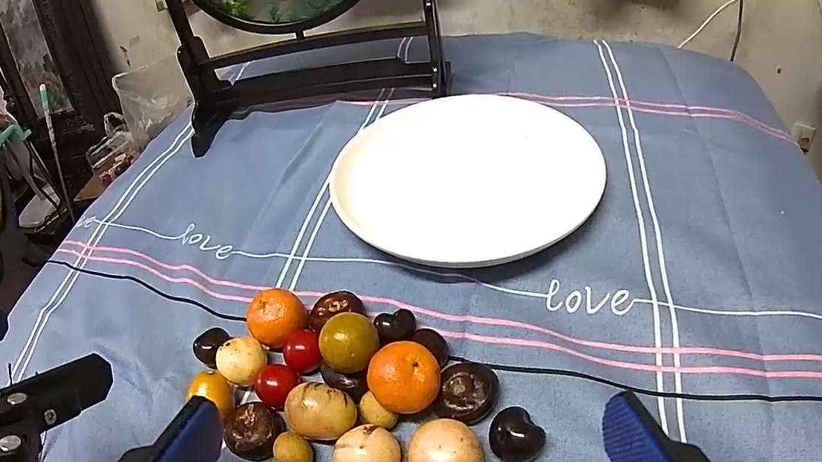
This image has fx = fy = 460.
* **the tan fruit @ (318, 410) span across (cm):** 4
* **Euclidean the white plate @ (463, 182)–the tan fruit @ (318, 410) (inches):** 10
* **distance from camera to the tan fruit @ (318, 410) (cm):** 26
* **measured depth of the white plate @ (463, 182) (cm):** 44
